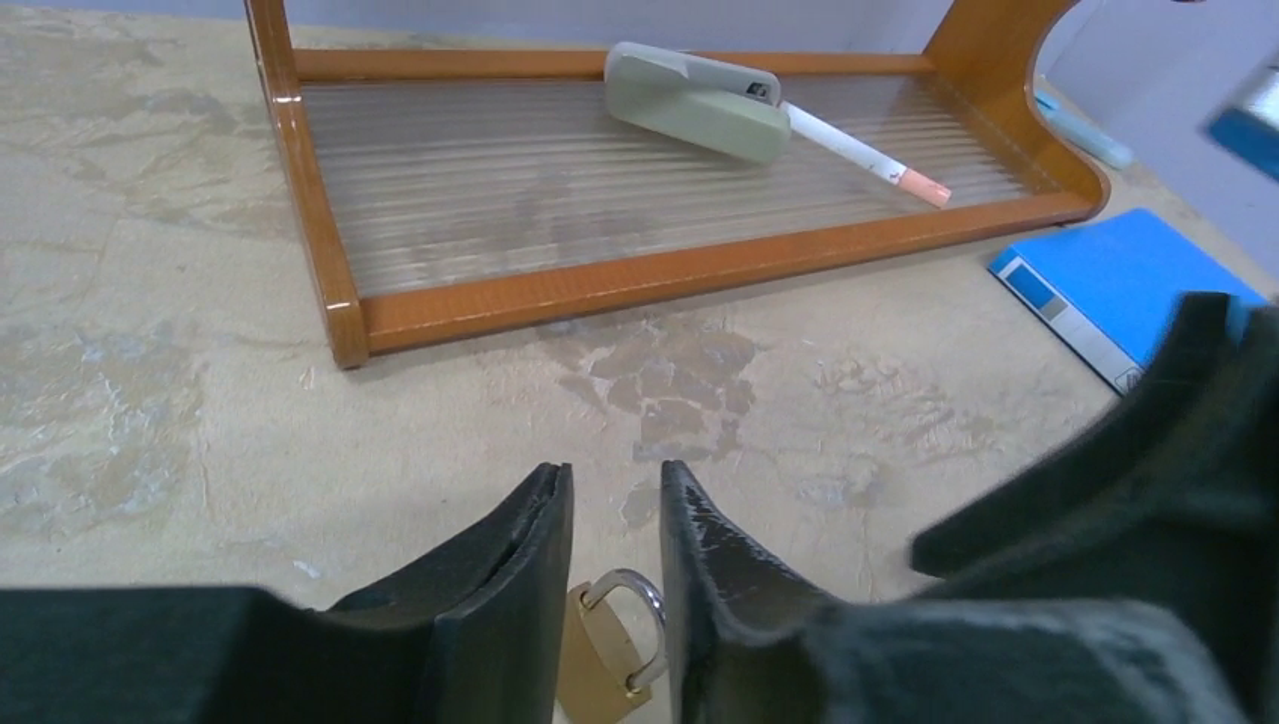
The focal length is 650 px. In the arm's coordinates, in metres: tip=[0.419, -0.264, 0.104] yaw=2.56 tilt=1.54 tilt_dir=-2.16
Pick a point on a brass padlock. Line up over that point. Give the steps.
Brass padlock: pixel (605, 679)
Spot straight below the gripper: (558, 615)
Offset right in the picture ≈ 0.015 m
Offset up in the picture ≈ -0.021 m
Picture right, in the arm's axes = (cos(yaw), sin(yaw)) = (cos(2.56), sin(2.56)) = (-0.836, 0.549)
Picture up, in the arm's axes = (-sin(yaw), cos(yaw)) = (-0.549, -0.836)
Move = offset right × picture right + offset up × picture up = 0.015 × (-0.836, 0.549) + (-0.021) × (-0.549, -0.836) = (-0.001, 0.026) m
Goal = tip + move = (0.419, -0.264) + (-0.001, 0.026) = (0.418, -0.238) m
Length of the move = √((-0.001)² + 0.026²) = 0.026 m
Lined up already (within 0.02 m)? 0.026 ≥ 0.02, so no
